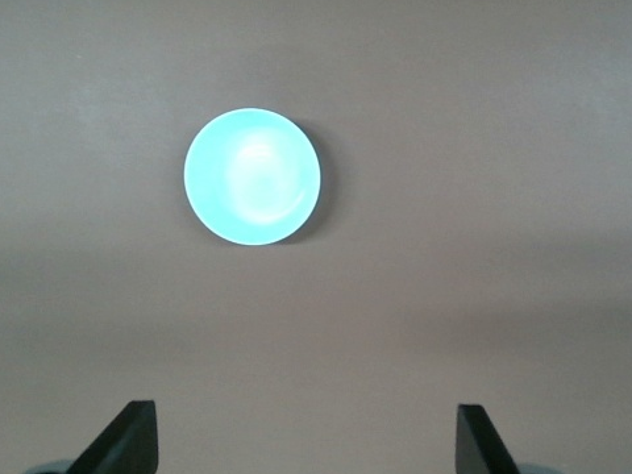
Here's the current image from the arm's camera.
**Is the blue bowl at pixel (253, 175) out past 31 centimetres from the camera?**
yes

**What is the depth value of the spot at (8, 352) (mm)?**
Depth: 543 millimetres.

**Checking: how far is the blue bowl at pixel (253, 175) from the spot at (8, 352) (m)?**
Roughly 0.32 metres.

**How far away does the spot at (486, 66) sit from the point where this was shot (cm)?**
46 centimetres or so.

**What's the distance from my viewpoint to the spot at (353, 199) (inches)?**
Around 19 inches.

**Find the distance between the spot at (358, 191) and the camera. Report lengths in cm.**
The spot at (358, 191) sits about 48 centimetres away.

